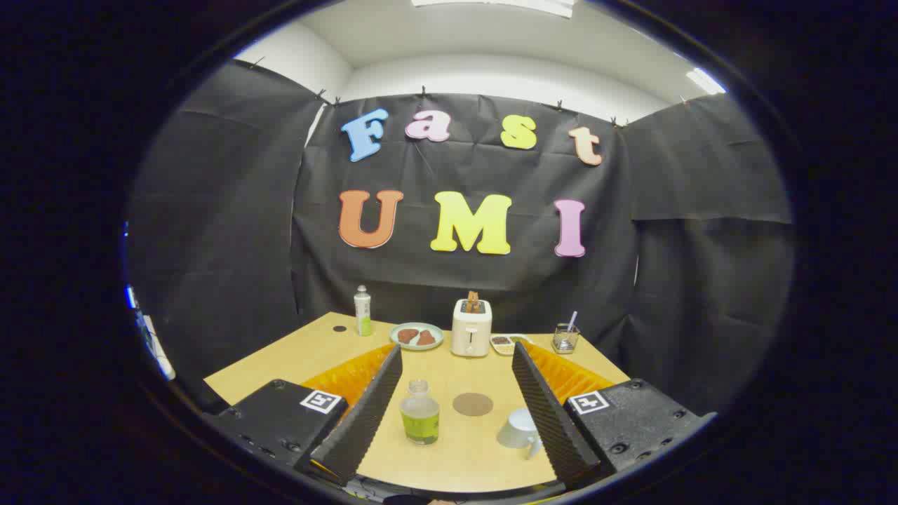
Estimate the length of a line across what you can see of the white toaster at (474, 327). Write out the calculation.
Physical size ≈ 12.0 cm
Edges: (452, 326), (491, 329)
Size in the image = √((491 - 452)² + (329 - 326)²) = 39 px
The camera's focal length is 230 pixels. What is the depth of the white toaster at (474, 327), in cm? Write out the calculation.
Depth = focal length × physical size / size in the image = 230 × 12.0 / 39 = 70.8 cm
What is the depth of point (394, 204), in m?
0.984
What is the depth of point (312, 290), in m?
0.973
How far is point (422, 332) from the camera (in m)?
0.820
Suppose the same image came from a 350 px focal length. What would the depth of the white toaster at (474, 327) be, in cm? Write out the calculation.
Depth = focal length × physical size / size in the image = 350 × 12.0 / 39 = 107.7 cm
